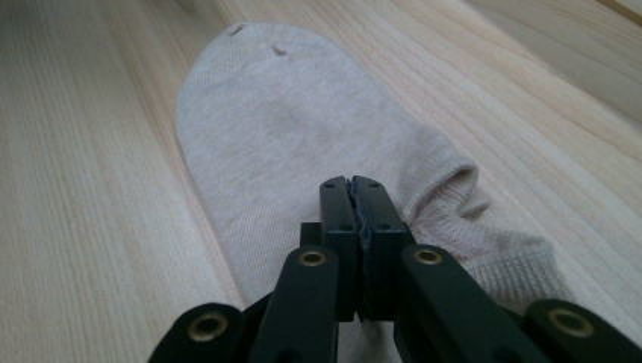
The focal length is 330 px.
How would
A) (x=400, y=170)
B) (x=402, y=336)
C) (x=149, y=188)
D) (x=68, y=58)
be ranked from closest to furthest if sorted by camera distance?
(x=402, y=336) → (x=400, y=170) → (x=149, y=188) → (x=68, y=58)

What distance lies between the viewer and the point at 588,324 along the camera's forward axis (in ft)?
0.170

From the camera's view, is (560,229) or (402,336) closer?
(402,336)

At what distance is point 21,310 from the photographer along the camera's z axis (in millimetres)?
118

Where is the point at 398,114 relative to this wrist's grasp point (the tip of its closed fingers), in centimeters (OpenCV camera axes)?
(1.9, -3.0, 0.3)

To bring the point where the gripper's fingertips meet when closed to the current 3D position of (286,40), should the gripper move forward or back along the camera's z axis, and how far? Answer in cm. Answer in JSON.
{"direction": "forward", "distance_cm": 1.9}

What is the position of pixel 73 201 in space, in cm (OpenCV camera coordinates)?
(-10.1, 0.8, 13.4)

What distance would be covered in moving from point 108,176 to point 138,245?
0.119 feet

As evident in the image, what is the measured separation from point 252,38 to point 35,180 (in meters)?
0.111

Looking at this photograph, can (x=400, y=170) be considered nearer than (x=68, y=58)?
Yes

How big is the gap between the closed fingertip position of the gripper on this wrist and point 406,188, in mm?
22

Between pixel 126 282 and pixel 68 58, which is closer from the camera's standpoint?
pixel 126 282

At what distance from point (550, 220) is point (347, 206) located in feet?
0.250

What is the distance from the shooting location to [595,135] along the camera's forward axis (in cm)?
11.9

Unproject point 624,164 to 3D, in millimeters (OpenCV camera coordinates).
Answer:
(105, -6, 113)

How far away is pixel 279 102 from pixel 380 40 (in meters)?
0.067

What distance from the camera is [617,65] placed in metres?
0.129

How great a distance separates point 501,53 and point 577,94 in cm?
3.3

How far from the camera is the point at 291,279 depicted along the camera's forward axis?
0.196ft

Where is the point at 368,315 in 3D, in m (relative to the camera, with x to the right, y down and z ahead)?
(0.011, 0.030, 0.072)

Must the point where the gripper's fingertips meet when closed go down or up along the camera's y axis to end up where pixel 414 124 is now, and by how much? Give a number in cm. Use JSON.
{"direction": "up", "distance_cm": 2.6}

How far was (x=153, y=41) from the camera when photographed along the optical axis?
167mm

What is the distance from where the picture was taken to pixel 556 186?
113 millimetres

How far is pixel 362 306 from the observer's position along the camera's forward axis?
74 mm

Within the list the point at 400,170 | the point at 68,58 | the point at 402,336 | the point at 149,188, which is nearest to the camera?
the point at 402,336

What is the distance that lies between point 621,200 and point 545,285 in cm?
5.4

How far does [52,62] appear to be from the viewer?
16.9cm
